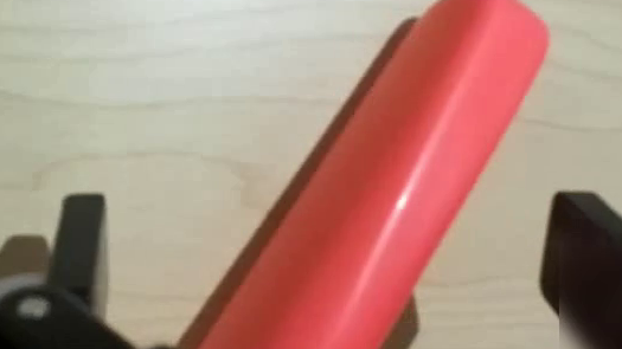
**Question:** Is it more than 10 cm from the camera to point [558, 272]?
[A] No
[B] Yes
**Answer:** [B]

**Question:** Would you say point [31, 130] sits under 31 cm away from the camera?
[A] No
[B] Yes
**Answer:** [B]

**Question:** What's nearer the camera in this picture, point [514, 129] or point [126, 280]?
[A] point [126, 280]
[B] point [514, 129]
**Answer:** [A]

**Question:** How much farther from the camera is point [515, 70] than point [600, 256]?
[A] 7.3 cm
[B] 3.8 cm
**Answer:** [B]

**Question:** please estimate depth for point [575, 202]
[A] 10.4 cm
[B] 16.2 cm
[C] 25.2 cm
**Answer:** [B]

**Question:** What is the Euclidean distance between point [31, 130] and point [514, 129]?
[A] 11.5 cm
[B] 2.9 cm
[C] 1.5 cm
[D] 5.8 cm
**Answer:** [A]

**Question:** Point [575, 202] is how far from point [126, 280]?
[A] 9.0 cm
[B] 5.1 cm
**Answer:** [A]

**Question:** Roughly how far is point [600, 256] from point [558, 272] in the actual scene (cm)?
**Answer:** 1.6 cm.

